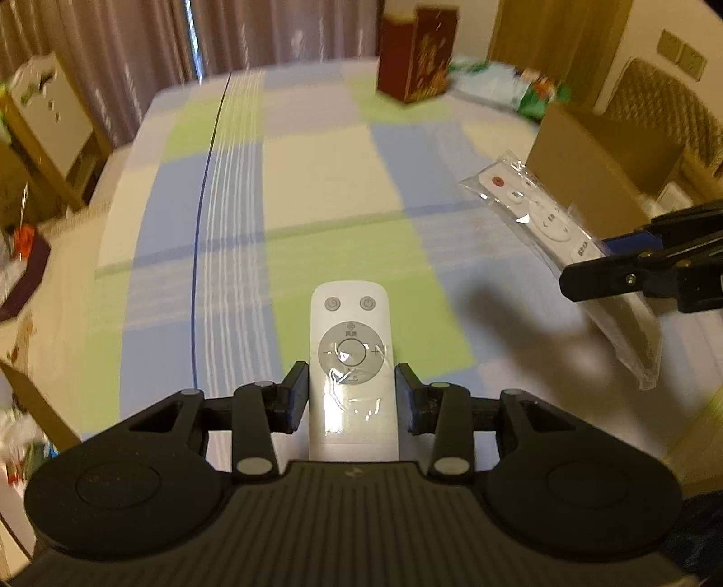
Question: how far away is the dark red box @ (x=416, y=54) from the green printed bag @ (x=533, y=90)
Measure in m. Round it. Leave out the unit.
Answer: 0.23

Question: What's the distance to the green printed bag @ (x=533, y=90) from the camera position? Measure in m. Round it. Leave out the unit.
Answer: 0.45

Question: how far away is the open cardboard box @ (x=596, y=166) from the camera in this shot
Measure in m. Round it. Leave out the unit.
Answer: 0.23

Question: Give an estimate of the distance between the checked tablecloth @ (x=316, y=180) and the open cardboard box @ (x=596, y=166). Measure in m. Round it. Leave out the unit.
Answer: 0.29

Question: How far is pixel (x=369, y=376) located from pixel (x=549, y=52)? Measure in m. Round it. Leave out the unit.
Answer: 0.97

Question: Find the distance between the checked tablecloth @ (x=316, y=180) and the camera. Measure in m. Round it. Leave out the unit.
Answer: 0.36

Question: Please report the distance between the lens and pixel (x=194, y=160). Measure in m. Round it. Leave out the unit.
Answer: 0.38

